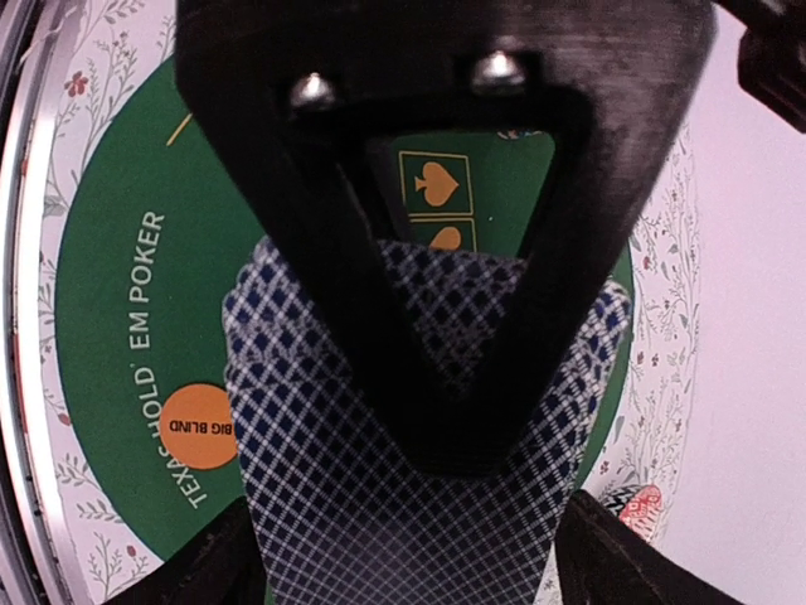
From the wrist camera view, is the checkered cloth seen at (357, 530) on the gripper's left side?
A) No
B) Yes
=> B
